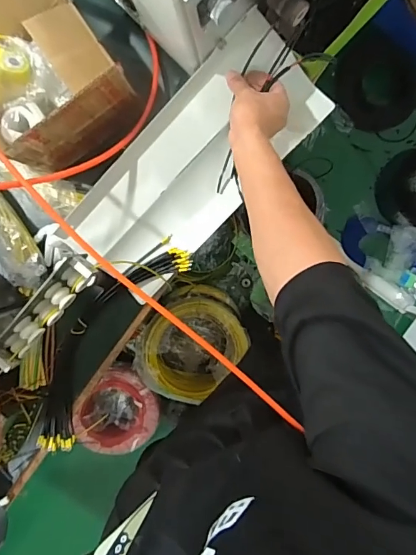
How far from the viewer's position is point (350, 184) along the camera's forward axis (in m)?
1.379

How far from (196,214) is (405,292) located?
985 mm

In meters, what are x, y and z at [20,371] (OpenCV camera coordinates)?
(-0.312, 0.158, 0.719)

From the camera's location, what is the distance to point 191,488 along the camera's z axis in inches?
14.86

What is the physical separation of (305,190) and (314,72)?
62.9cm

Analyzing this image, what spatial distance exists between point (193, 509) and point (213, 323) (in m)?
0.990

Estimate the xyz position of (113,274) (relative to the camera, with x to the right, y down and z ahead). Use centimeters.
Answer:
(-12.4, -0.4, 56.0)

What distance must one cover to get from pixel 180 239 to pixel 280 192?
0.275 meters

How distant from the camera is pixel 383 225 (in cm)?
135.9

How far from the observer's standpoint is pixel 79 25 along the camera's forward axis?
0.593 meters

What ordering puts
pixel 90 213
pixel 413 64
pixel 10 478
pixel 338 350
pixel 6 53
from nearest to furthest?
pixel 338 350 < pixel 6 53 < pixel 90 213 < pixel 10 478 < pixel 413 64

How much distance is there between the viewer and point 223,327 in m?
1.272

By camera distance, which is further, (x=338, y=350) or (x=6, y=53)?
(x=6, y=53)

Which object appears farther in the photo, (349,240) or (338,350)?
(349,240)

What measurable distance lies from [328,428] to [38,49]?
61.0cm

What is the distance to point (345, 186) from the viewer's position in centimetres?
138.3

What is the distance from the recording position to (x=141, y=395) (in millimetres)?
1427

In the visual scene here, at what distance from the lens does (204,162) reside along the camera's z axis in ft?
2.140

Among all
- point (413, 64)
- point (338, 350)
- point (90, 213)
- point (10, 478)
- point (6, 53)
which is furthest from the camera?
point (413, 64)

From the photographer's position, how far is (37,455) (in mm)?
756

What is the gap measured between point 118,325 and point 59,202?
0.223 m

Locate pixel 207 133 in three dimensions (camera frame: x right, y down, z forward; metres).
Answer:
(0.001, -0.220, 0.634)
